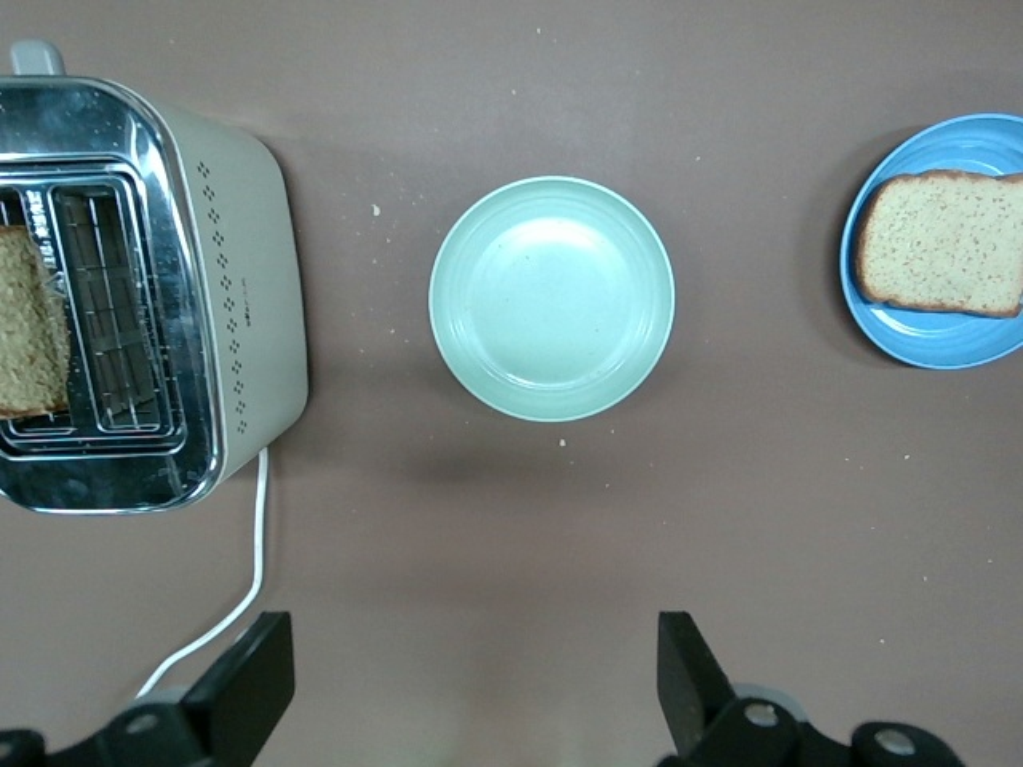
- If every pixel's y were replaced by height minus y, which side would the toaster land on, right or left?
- left
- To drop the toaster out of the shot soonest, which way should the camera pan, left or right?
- right
